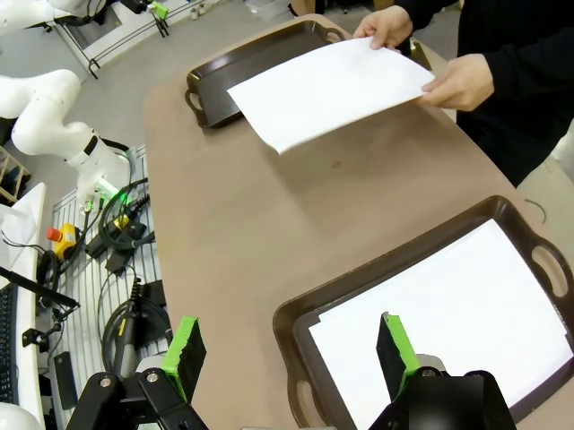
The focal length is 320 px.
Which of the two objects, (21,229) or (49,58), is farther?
(49,58)

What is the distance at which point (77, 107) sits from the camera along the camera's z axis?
10.352 ft

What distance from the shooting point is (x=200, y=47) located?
9.492 feet

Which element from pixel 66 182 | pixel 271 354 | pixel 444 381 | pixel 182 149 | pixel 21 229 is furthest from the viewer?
pixel 66 182

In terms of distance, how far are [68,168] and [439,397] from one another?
3253mm

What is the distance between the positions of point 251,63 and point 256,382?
0.746 metres

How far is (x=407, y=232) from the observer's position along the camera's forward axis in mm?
456

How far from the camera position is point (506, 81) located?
1.201ft

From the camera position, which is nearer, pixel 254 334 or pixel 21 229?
pixel 254 334

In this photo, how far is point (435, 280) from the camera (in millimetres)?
408

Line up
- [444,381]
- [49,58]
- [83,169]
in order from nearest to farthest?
1. [444,381]
2. [83,169]
3. [49,58]

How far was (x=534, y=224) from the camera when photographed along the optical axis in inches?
15.56

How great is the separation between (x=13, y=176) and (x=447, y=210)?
3.809 m

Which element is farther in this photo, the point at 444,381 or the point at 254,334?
the point at 254,334

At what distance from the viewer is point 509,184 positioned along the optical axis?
1.453ft

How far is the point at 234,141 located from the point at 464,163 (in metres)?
0.444

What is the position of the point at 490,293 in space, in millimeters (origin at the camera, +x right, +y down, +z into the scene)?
(273, 92, 377)

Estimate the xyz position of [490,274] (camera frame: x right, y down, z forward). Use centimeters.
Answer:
(27.9, 6.8, 38.8)

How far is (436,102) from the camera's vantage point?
16.14 inches

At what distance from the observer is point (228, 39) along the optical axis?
2.807 metres

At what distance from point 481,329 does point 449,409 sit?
1.215 feet

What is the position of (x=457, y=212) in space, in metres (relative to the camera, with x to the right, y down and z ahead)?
(0.256, -0.020, 0.448)

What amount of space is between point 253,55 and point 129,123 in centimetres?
220.6
